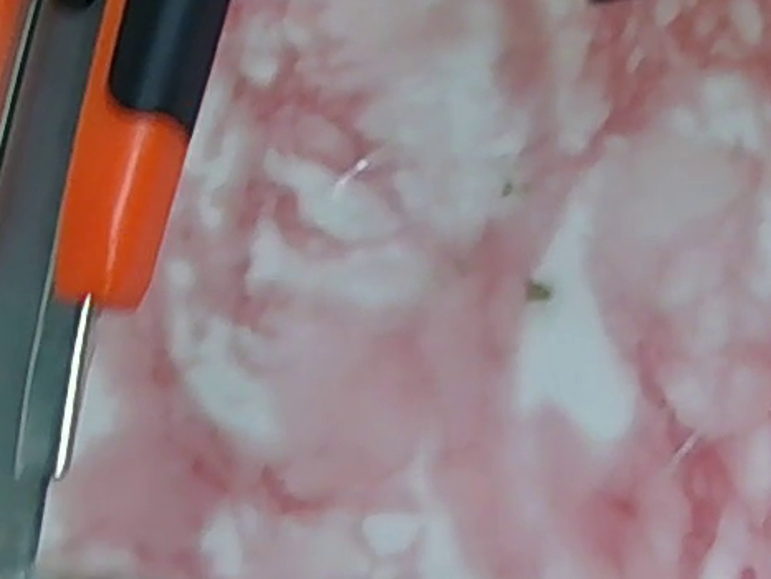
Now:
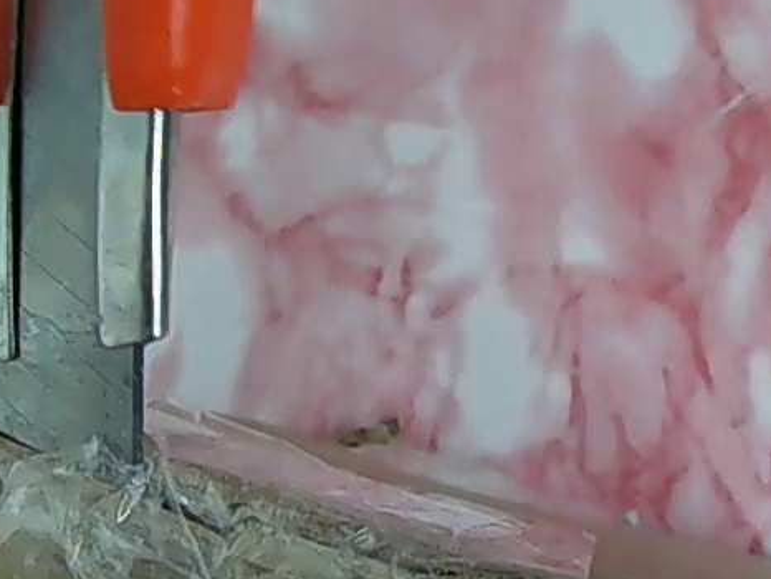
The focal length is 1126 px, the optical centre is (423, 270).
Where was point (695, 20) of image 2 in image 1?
[638, 374]
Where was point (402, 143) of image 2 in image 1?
[382, 533]
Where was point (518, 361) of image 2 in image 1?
out of view
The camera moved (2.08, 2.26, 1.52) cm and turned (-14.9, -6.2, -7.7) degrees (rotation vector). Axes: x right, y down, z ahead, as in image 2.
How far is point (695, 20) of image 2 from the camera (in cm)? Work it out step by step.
Same point in image 1: (638, 374)
Lens distortion: too large to triangulate
Estimated depth ≈ 25.5 cm
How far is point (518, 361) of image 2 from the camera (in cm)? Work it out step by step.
Same point in image 1: out of view, so can't triangulate
Estimated depth ≈ 24.6 cm
